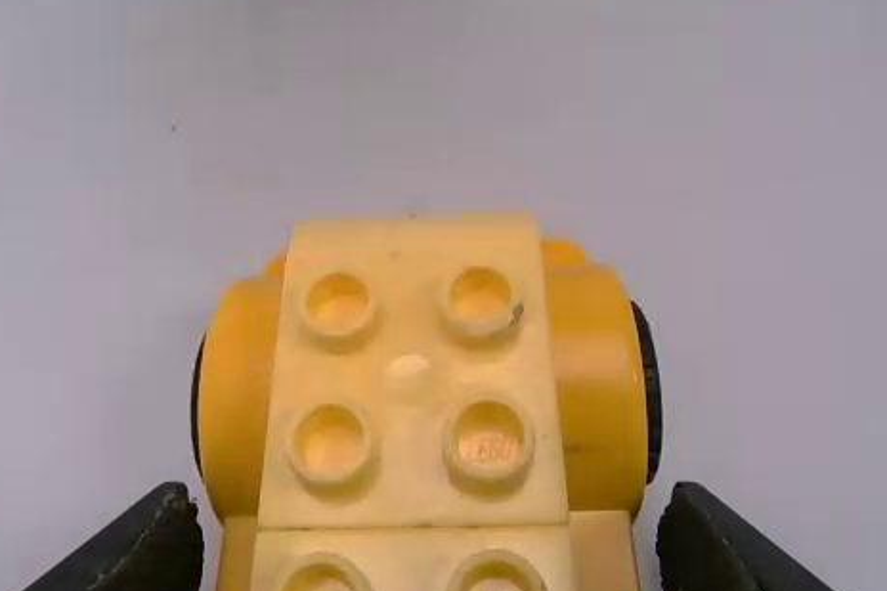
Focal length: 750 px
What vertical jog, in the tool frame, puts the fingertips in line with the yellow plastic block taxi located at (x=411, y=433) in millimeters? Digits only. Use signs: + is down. -23
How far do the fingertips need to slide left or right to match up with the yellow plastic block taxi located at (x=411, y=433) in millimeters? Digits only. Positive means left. 1
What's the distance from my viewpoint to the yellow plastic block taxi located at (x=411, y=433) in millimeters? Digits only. 76
